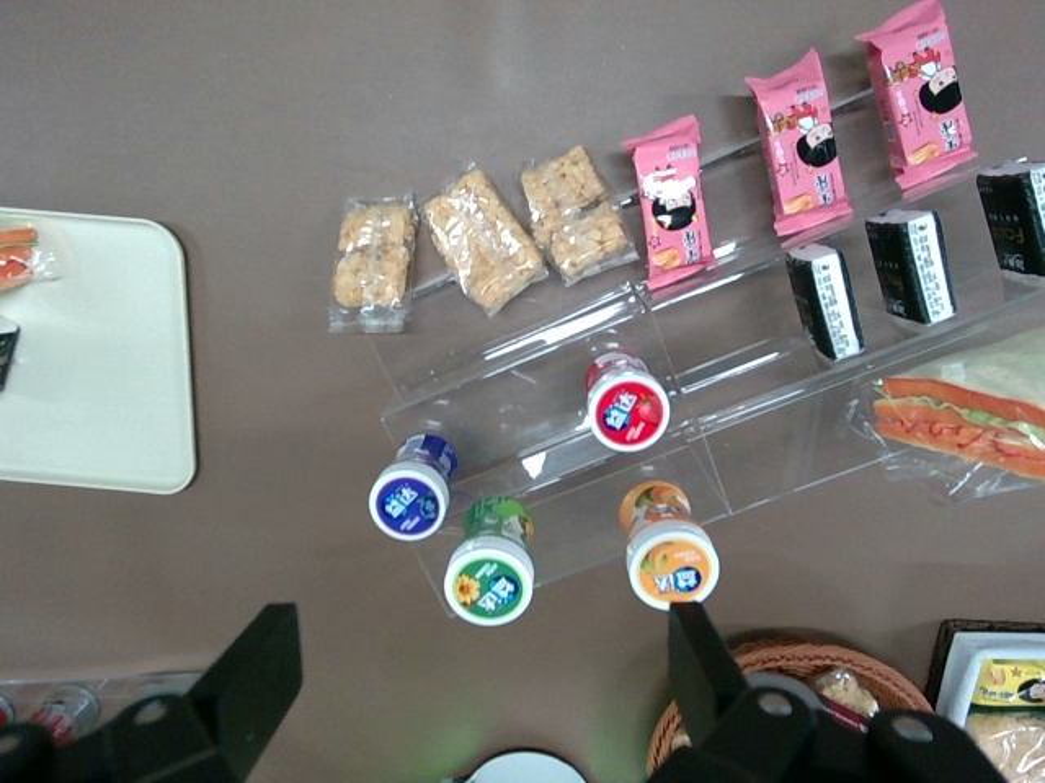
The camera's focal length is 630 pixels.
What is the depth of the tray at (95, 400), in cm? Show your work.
Actual span ≈ 26.6 cm
Edges: (97, 216), (97, 486)
Apparent span = 486 - 216 = 270 px
Distance from the camera = focal length × actual span / apparent span = 630 × 26.6 / 270 = 62.1 cm
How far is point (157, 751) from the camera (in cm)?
8.3
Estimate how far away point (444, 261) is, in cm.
56.0
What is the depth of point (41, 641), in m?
0.68
